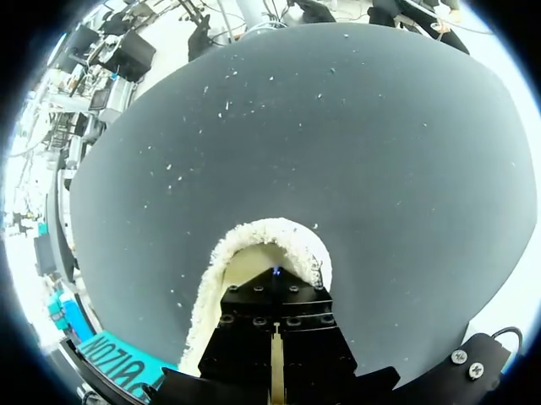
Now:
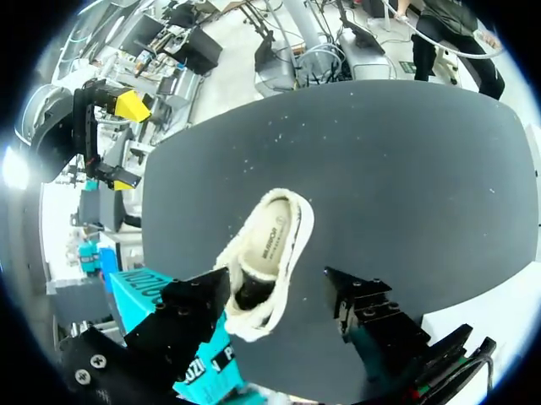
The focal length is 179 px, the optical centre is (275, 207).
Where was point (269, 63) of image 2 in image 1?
[204, 51]
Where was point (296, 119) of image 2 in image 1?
[256, 75]
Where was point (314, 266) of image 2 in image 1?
hidden
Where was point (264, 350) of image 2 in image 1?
out of view
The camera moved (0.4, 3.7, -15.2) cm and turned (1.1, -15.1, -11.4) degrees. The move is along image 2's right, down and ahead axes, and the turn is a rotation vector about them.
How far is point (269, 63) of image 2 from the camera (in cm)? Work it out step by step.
Same point in image 1: (204, 51)
Lens distortion: too large to triangulate
Estimated depth ≈ 80.8 cm
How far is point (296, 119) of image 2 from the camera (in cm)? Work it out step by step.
Same point in image 1: (256, 75)
Lens distortion: too large to triangulate
Estimated depth ≈ 27.8 cm
